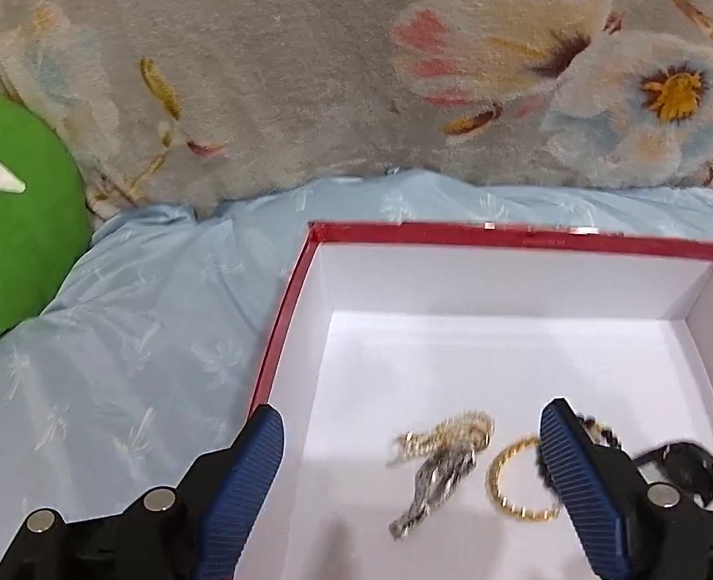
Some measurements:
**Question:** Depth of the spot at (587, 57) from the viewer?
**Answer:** 12.0 in

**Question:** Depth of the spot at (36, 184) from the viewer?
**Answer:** 15.9 in

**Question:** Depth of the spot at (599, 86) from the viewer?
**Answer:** 12.8 in

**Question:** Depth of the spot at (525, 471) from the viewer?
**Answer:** 10.1 in

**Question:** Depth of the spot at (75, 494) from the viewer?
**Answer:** 10.3 in

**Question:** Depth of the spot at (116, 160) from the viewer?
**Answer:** 17.4 in

